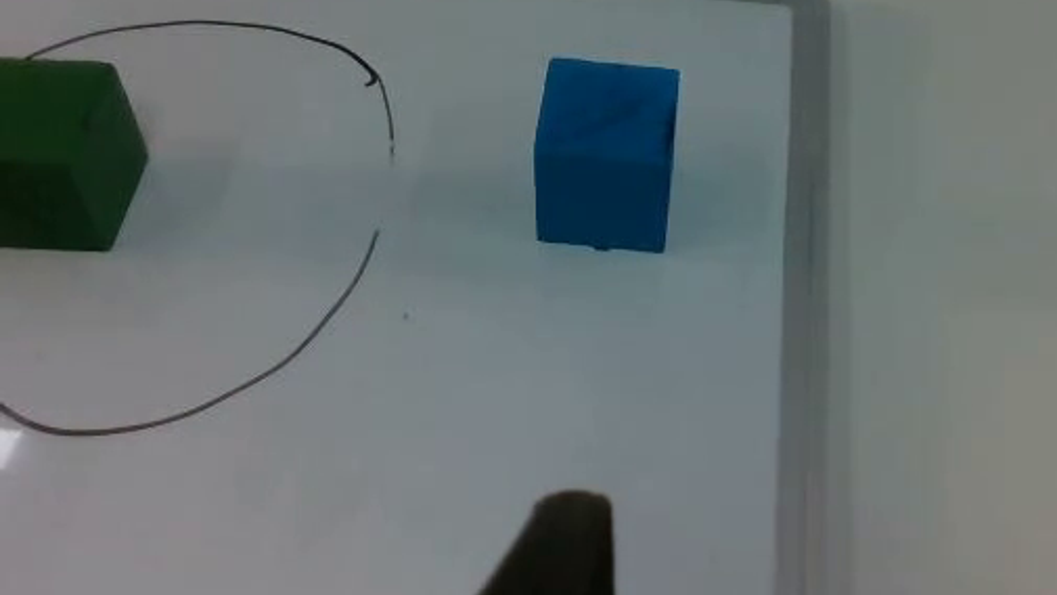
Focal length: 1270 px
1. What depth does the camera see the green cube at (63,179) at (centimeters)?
43.8 cm
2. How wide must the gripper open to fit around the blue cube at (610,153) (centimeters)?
4.9 cm
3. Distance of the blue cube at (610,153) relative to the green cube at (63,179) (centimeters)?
18.6 cm
